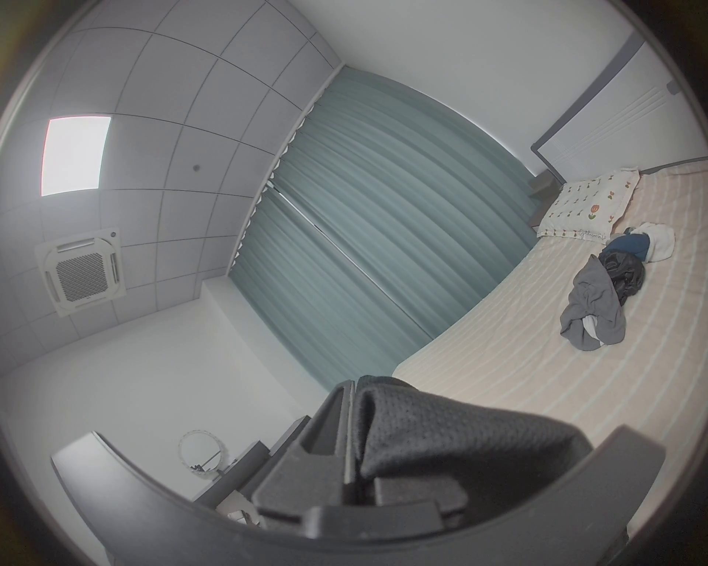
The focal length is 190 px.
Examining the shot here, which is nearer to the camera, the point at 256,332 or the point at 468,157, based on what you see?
the point at 468,157

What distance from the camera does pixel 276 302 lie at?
2.462m

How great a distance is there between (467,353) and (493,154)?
1.582 metres

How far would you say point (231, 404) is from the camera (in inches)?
72.01

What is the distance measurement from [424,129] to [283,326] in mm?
2782

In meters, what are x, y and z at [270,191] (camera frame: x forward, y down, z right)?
(2.109, -1.143, -1.031)

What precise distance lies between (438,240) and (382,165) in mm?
849

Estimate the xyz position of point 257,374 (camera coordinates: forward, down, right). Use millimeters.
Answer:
(2265, 1230, -1294)

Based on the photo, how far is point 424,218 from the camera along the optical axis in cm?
154.2

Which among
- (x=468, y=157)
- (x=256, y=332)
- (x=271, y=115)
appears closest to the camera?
(x=468, y=157)

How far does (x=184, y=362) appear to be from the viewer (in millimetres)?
1803

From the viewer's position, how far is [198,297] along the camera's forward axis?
2533 millimetres

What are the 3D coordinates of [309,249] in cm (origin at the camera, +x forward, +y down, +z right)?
(206.2, -37.2, -48.4)

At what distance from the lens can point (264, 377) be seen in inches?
87.82

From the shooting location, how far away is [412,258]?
65.43 inches

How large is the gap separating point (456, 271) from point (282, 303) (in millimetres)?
2056

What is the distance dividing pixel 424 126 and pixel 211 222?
8.137 ft

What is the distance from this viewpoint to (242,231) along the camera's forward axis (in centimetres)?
240.4

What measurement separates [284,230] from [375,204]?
1130mm

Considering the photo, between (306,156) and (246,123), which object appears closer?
(246,123)

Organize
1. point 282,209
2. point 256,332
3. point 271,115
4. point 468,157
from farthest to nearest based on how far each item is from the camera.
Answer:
point 256,332
point 282,209
point 271,115
point 468,157

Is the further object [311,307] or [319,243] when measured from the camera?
[311,307]

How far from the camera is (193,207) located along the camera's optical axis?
5.131ft
